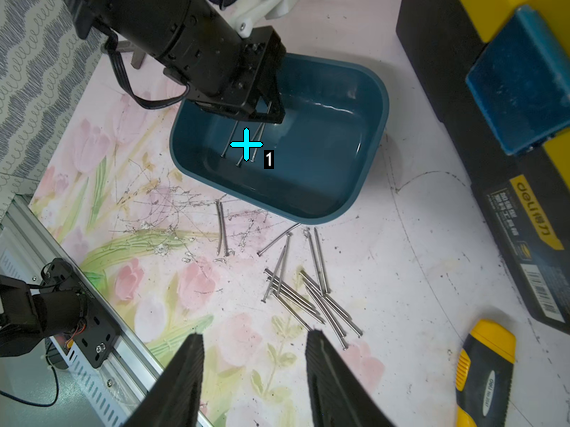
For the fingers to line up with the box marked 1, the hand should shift 0.5 in left.
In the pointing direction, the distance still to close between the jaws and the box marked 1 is 11.4 in.
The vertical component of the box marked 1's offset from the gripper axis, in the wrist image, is 0.4 in up.
